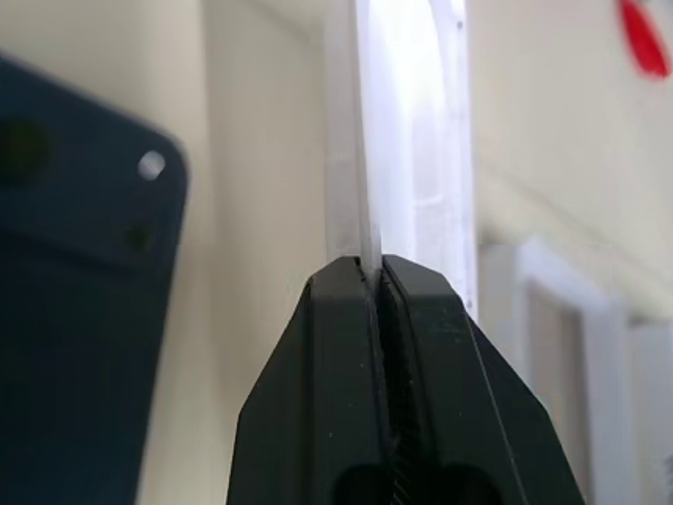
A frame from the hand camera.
How far is pixel (x=427, y=416) from where the picture was taken?
[A] 103 millimetres
[B] 169 millimetres
[C] 39 millimetres
[D] 63 millimetres
Answer:
[D]
Tell me how far into the scene pixel (x=138, y=427) sits, measured from the camera.
[A] 257 millimetres
[B] 141 millimetres
Answer:
[B]
depth check: pixel (x=331, y=361) beyond pixel (x=156, y=309)?
[A] Yes
[B] No
Answer:
[B]
Estimate depth: pixel (x=416, y=457).
[A] 62 millimetres
[B] 123 millimetres
[C] 242 millimetres
Answer:
[A]
Distance of pixel (x=457, y=124) from camera < 330 millimetres?
[A] Yes
[B] No
Answer:
[A]
Find the depth of pixel (x=460, y=234).
[A] 634 millimetres
[B] 183 millimetres
[C] 1180 millimetres
[D] 340 millimetres
Answer:
[B]
Q: distance between pixel (x=138, y=427) and pixel (x=427, y=416)?
[A] 169 millimetres
[B] 97 millimetres
[C] 56 millimetres
[D] 294 millimetres
Answer:
[B]
